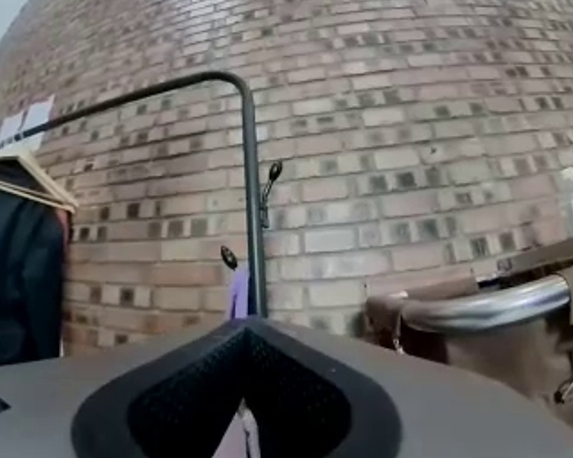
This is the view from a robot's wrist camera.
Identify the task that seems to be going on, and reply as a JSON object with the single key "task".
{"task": "handling clothes or fabric near a hanging rail"}
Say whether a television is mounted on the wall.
No, there is no television on the wall.
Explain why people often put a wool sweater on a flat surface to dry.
Drying it flat keeps the heavy wet wool from stretching out of shape.
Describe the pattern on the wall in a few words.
Brickwork with scattered darker bricks
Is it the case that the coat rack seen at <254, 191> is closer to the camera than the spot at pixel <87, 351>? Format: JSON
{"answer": true}
